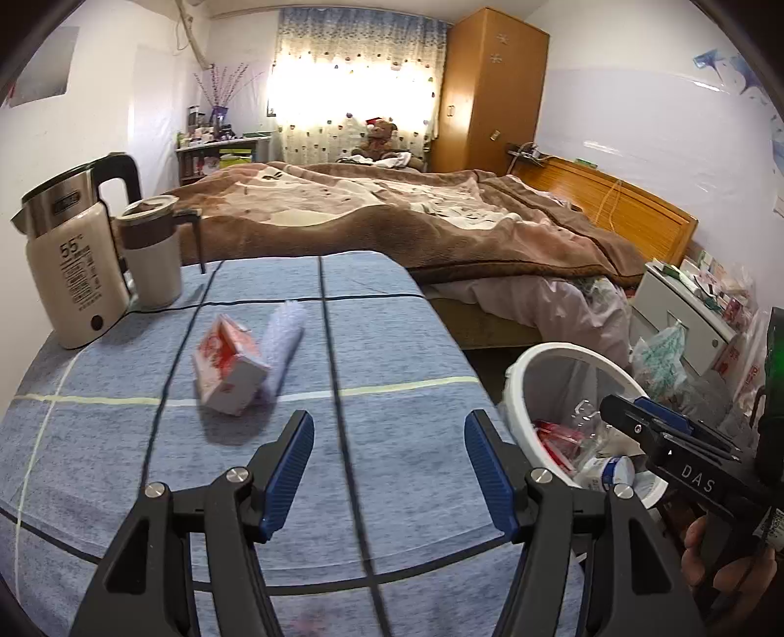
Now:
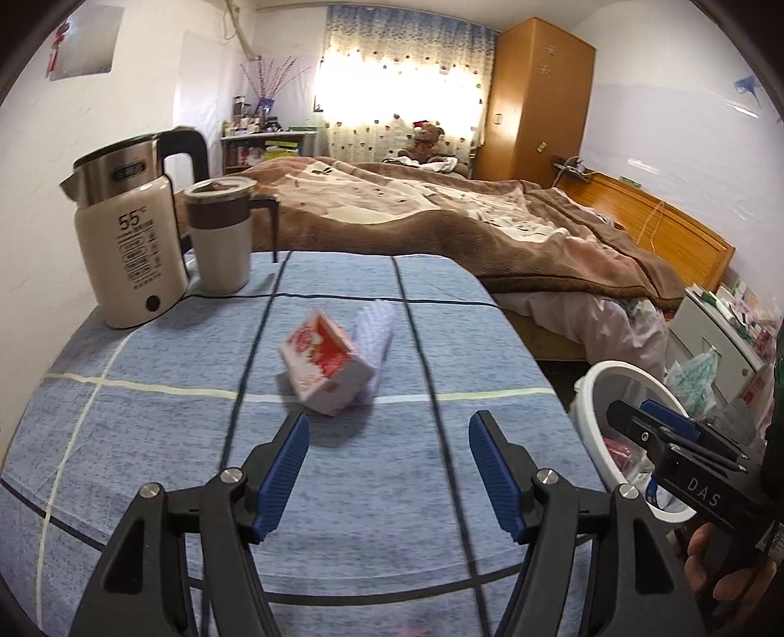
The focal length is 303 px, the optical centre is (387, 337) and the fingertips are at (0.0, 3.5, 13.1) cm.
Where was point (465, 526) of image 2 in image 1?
[361, 524]
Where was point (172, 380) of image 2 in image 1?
[110, 392]
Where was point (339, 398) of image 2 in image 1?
[238, 398]
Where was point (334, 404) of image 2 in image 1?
[236, 405]
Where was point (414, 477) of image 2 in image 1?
[310, 473]
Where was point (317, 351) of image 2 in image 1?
[218, 355]
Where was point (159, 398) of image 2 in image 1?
[99, 409]
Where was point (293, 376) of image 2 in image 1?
[200, 380]
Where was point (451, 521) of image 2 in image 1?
[347, 518]
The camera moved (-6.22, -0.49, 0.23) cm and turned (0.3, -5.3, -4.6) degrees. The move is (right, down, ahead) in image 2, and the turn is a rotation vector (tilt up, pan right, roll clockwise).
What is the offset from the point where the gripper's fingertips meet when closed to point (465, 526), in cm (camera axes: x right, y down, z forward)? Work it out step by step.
In image 1: (361, 524)
Lens distortion: too large to triangulate
Depth ≈ 16.7 cm
Right of the camera ≈ 5.1 cm
Down from the camera ≈ 12.5 cm
Offset = (right, down, depth) - fingertips = (5.1, 12.5, 16.7) - (0.0, 3.5, 13.1) = (5.1, 9.0, 3.6) cm
Would the fingertips close on that exact spot? no
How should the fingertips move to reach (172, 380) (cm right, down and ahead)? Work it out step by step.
In image 1: (110, 392)
Lens distortion: too large to triangulate
Depth ≈ 22.2 cm
Right of the camera ≈ -19.5 cm
Down from the camera ≈ 3.9 cm
Offset = (right, down, depth) - fingertips = (-19.5, 3.9, 22.2) - (0.0, 3.5, 13.1) = (-19.5, 0.4, 9.1) cm
Would the fingertips close on that exact spot? no
